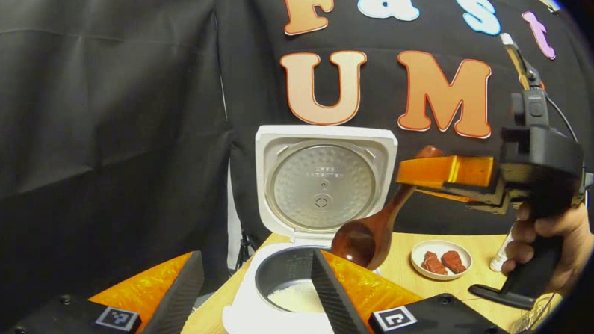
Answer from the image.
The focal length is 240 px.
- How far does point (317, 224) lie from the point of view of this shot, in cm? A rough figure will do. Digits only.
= 46
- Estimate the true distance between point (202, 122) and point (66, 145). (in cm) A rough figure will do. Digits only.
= 57
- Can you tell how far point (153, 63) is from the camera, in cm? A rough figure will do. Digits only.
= 60
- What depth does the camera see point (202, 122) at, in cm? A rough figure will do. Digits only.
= 89
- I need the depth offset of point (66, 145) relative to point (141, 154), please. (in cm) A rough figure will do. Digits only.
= -24
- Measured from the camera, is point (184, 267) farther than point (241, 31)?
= nope
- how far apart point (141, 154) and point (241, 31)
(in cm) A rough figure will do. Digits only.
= 76
